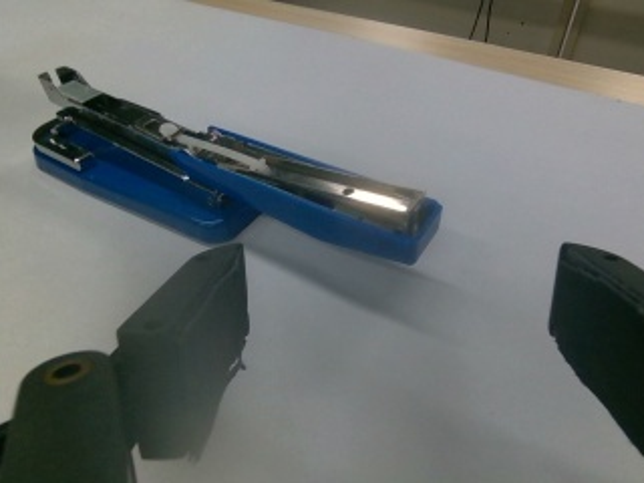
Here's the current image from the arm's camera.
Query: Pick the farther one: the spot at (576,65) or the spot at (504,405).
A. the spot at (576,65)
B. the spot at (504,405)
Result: A. the spot at (576,65)
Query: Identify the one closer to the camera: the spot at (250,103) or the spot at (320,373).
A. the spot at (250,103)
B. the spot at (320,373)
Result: B. the spot at (320,373)
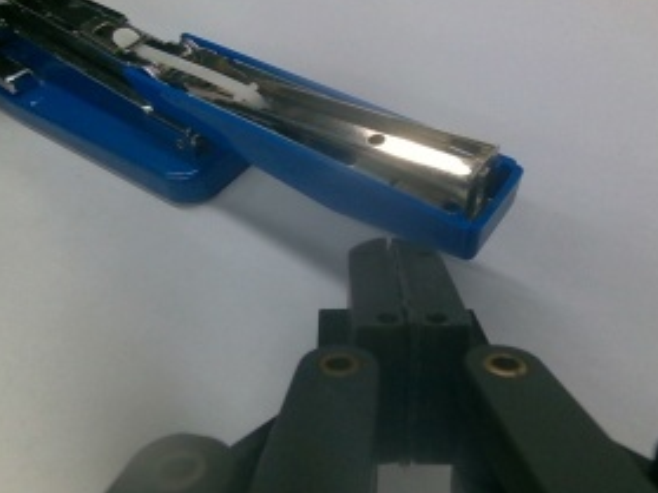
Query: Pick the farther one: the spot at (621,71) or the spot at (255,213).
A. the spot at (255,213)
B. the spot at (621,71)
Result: B. the spot at (621,71)
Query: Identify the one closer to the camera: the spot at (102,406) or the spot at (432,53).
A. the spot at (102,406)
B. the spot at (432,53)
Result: A. the spot at (102,406)
